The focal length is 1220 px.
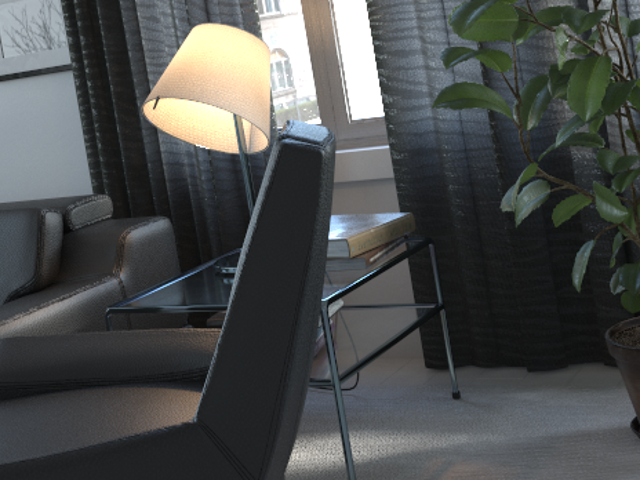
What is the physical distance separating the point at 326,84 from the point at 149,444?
1.83m

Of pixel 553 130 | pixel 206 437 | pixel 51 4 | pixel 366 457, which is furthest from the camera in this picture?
pixel 51 4

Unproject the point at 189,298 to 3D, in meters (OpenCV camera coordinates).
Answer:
(-0.30, 0.13, 2.82)

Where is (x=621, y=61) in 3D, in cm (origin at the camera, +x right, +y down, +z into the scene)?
(61, -36, 246)

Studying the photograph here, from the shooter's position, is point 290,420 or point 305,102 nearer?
point 290,420

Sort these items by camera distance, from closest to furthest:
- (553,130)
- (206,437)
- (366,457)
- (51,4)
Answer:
(206,437) < (366,457) < (553,130) < (51,4)

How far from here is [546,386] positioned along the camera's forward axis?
10.1ft

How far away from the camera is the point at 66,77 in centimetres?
389

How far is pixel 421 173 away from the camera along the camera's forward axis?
10.7 ft

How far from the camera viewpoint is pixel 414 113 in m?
3.23

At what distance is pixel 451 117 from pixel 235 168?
2.27 ft

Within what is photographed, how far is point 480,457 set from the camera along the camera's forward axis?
107 inches

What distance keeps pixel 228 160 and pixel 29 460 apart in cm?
180

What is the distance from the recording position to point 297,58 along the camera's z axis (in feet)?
11.6

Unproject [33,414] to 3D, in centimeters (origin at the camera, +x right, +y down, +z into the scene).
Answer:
(-52, 31, 226)

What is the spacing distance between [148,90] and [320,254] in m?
1.83

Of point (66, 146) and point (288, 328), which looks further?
point (66, 146)

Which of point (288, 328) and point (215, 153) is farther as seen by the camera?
point (215, 153)

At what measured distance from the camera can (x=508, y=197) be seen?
2.44 meters

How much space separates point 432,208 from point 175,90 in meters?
0.82

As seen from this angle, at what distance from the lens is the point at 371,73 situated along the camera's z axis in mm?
3445

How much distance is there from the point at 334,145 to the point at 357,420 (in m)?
1.22

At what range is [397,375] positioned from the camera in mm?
3396
